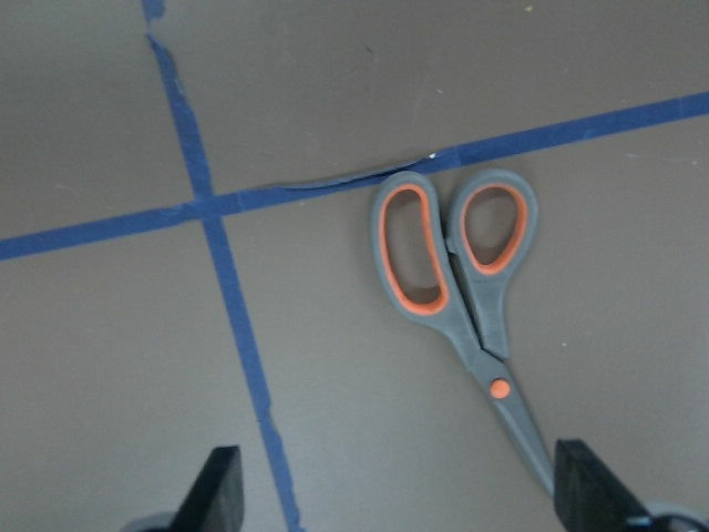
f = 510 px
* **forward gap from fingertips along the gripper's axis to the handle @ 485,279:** 9.4 cm
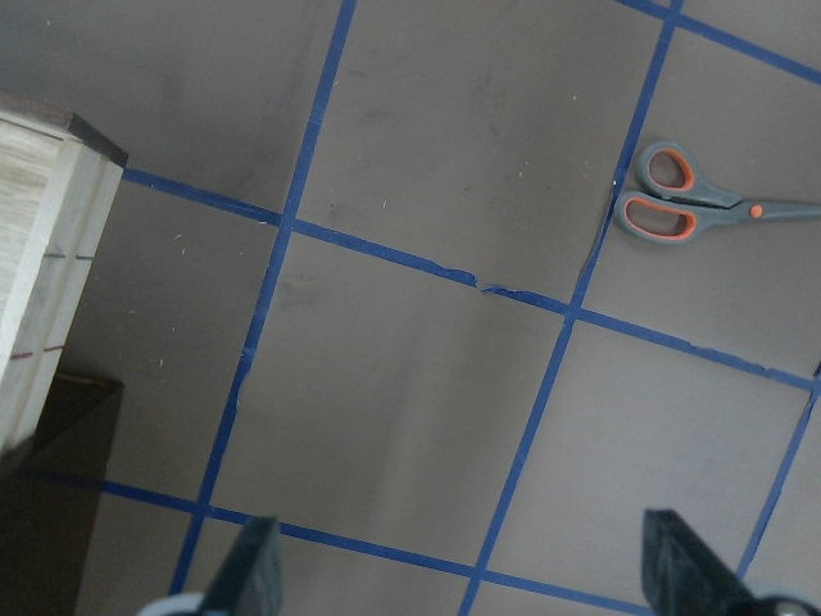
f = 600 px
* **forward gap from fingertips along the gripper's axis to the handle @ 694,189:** 33.7 cm
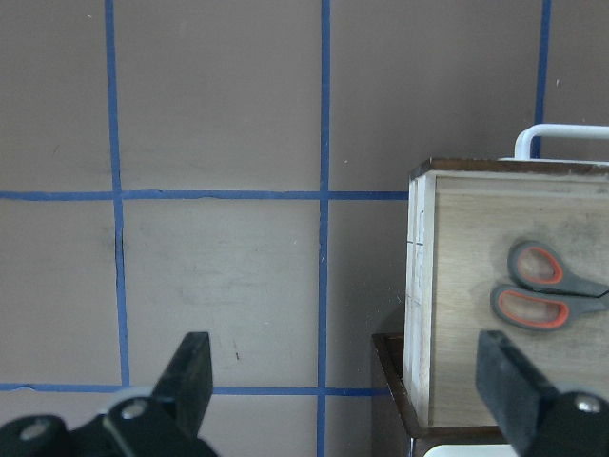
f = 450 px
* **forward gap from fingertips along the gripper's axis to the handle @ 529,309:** 23.2 cm
